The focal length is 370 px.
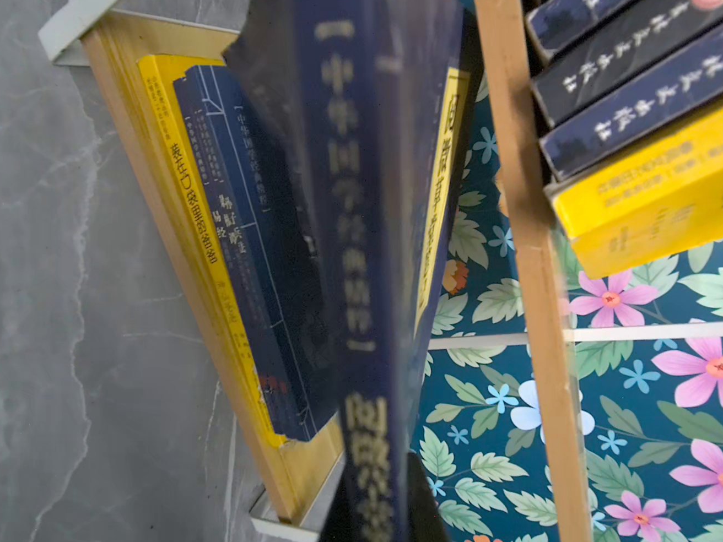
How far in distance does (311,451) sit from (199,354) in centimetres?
10.0

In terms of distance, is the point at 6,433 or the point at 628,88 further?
the point at 6,433

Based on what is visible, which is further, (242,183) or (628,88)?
(242,183)

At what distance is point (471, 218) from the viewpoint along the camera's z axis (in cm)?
39.6

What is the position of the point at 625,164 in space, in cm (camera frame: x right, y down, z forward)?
(6.4, -2.4, 8.6)

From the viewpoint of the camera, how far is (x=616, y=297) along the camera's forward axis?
363 millimetres

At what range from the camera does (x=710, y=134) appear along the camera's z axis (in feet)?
0.257

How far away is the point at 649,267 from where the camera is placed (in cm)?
34.3

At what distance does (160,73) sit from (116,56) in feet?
0.060

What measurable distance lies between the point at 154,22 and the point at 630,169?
0.220m

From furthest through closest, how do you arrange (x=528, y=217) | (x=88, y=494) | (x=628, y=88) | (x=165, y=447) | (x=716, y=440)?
1. (x=716, y=440)
2. (x=165, y=447)
3. (x=88, y=494)
4. (x=528, y=217)
5. (x=628, y=88)

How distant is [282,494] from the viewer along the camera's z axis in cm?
24.2

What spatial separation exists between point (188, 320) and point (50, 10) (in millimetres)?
163

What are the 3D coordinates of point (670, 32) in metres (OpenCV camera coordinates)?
(0.070, -0.051, 0.079)

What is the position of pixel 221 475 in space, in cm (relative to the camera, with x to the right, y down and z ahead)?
(-8.9, 12.3, 24.8)

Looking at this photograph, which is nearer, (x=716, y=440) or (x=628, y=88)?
(x=628, y=88)

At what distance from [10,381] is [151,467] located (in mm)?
81

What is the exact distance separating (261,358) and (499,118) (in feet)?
0.532

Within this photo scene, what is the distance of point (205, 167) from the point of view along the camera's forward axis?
0.184 metres

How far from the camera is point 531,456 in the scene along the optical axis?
0.463 metres

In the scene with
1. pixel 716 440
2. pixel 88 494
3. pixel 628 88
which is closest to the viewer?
pixel 628 88

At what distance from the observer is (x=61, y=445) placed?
0.178 meters

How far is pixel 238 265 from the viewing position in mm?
193
